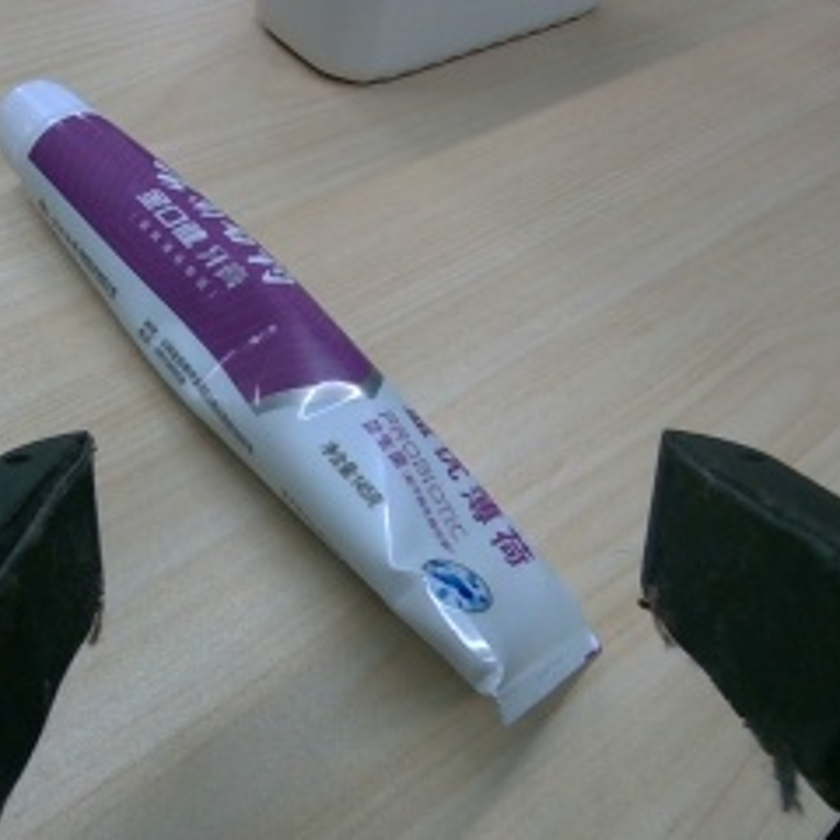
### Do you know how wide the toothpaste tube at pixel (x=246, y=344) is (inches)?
1.3 inches

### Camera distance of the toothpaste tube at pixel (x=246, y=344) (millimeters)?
161 millimeters

